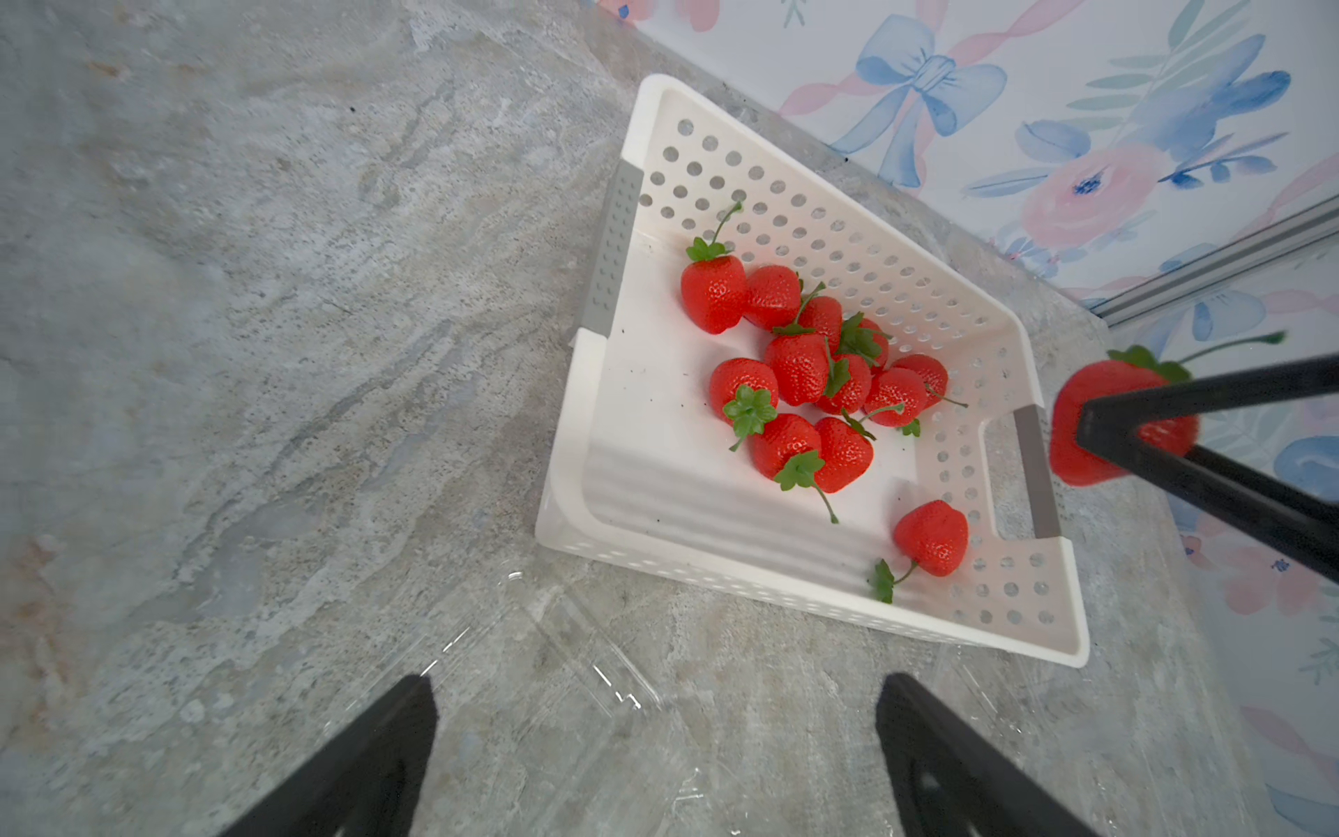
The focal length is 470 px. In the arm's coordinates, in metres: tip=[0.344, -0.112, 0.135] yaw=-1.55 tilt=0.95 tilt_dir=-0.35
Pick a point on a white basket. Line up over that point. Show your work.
White basket: at (657, 503)
Going straight down, the gripper lands at: (527, 662)
Gap right in the image ≈ 0.059 m
Gap up in the image ≈ 0.069 m
Image right, in the arm's axes = (cos(yaw), sin(yaw)) = (cos(-1.55), sin(-1.55)) = (0.021, -1.000)
Image up, in the arm's axes = (-sin(yaw), cos(yaw)) = (1.000, 0.021)
Move = gap right × image right + gap up × image up = 0.059 × (0.021, -1.000) + 0.069 × (1.000, 0.021) = (0.070, -0.058) m
Goal = tip + move = (0.344, -0.112) + (0.070, -0.058) = (0.414, -0.170) m
Length of the move = √(0.070² + (-0.058)²) = 0.091 m
Already lined up (within 0.02 m)? 0.091 ≥ 0.02, so no
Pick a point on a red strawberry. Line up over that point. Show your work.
Red strawberry: at (774, 283)
Going straight down, the gripper lands at: (527, 662)
Gap right in the image ≈ 0.121 m
Gap up in the image ≈ 0.197 m
Image right, in the arm's axes = (cos(yaw), sin(yaw)) = (cos(-1.55), sin(-1.55)) = (0.021, -1.000)
Image up, in the arm's axes = (-sin(yaw), cos(yaw)) = (1.000, 0.021)
Move = gap right × image right + gap up × image up = 0.121 × (0.021, -1.000) + 0.197 × (1.000, 0.021) = (0.200, -0.117) m
Goal = tip + move = (0.344, -0.112) + (0.200, -0.117) = (0.544, -0.229) m
Length of the move = √(0.200² + (-0.117)²) = 0.232 m
Already lined up (within 0.02 m)? 0.232 ≥ 0.02, so no
